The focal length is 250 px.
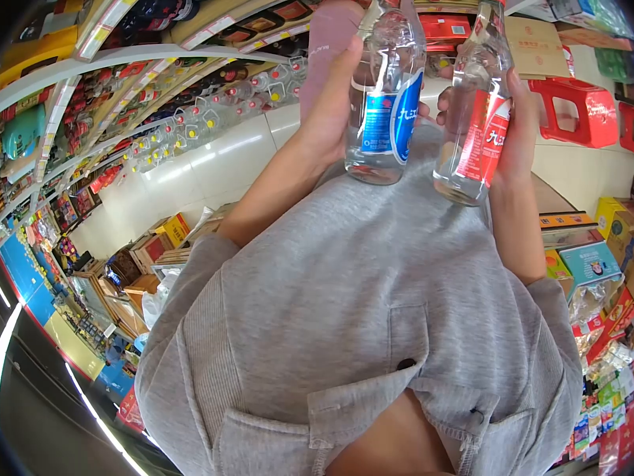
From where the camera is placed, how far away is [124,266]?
1.834 m

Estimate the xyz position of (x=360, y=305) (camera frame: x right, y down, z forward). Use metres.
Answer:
(0.031, 0.049, 0.170)

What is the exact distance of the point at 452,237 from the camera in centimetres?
22.7

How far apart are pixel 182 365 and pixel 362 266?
0.160 meters

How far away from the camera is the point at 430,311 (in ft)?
0.535

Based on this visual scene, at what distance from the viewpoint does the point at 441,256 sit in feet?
0.713

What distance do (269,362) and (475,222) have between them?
0.268m

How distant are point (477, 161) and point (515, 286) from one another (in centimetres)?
13.7

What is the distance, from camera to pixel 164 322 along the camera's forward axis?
0.586ft

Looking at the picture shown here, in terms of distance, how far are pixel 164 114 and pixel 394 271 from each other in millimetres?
1746

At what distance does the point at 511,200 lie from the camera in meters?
0.218

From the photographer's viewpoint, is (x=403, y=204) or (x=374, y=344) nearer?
(x=374, y=344)

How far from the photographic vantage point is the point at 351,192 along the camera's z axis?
0.777ft

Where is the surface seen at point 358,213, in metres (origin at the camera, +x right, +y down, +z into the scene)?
(0.041, -0.024, 0.239)

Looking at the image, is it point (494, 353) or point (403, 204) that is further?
point (403, 204)

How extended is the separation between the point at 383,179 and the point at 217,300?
19.2 centimetres

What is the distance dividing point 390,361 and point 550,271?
697mm

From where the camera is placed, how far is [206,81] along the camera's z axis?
105.8cm

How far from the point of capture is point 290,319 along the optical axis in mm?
164

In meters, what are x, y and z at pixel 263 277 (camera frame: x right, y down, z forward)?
(-0.041, 0.030, 0.183)
